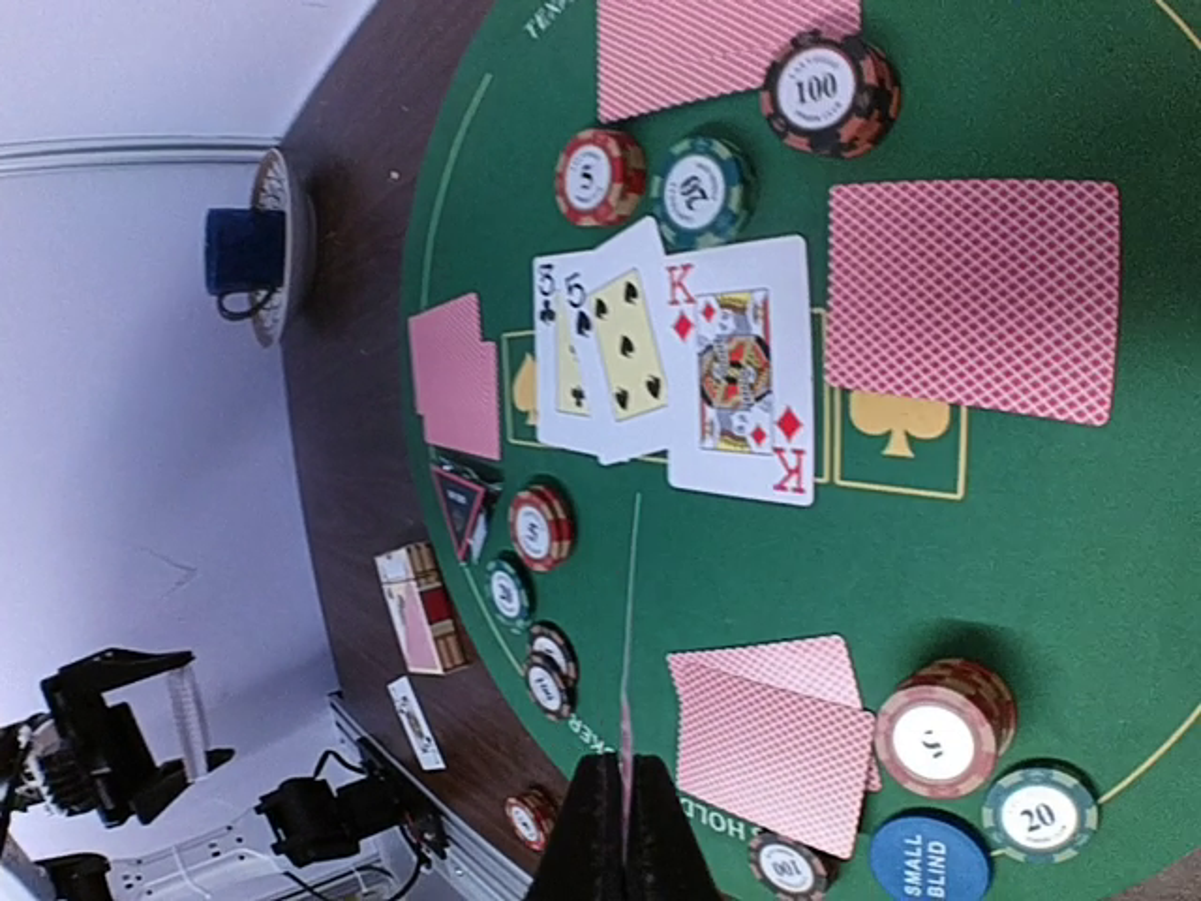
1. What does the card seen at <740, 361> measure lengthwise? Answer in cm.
8.8 centimetres
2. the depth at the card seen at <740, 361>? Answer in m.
0.214 metres
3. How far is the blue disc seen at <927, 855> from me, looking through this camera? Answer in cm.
17.3 centimetres
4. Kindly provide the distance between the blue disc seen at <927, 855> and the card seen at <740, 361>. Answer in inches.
7.5 inches
